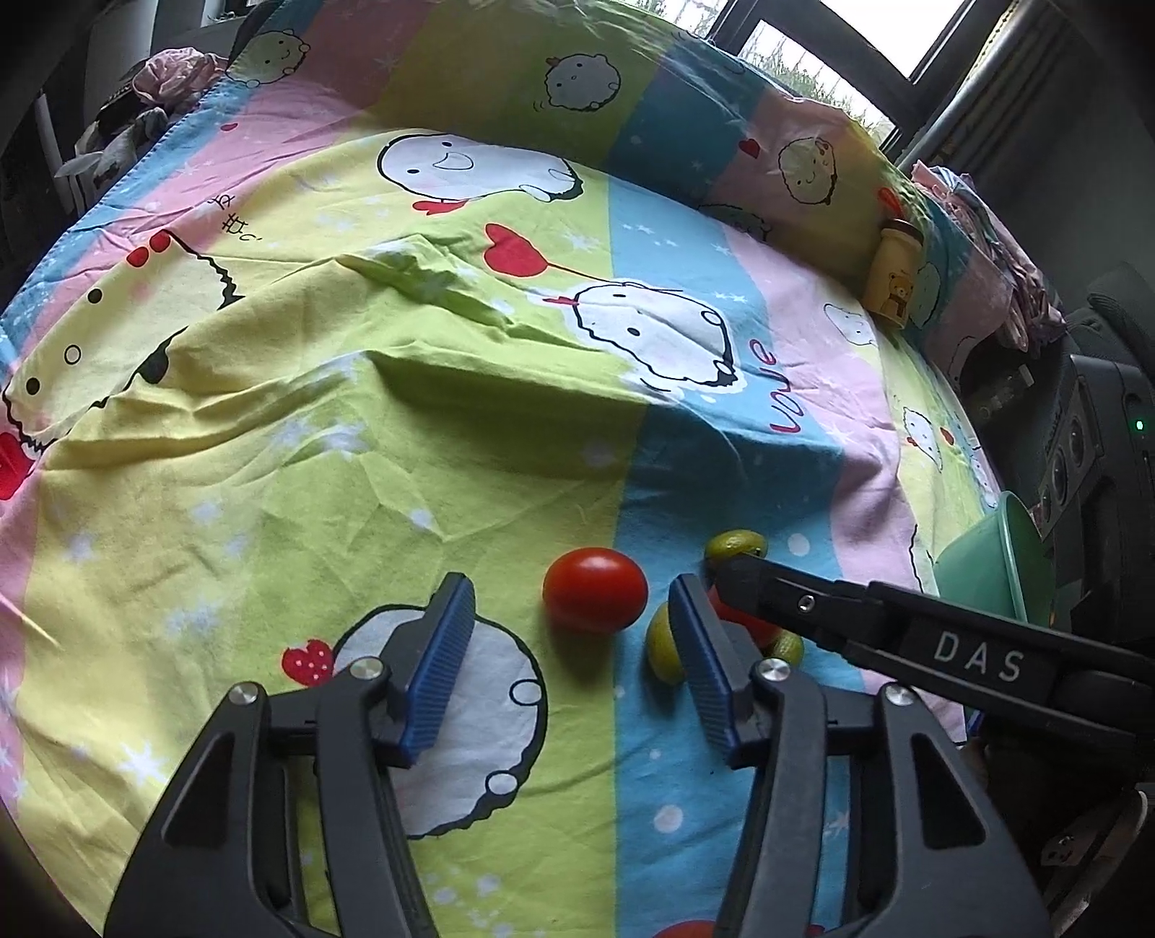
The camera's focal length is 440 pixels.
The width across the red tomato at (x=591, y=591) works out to 3.2 cm.
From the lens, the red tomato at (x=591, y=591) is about 12.8 cm away.
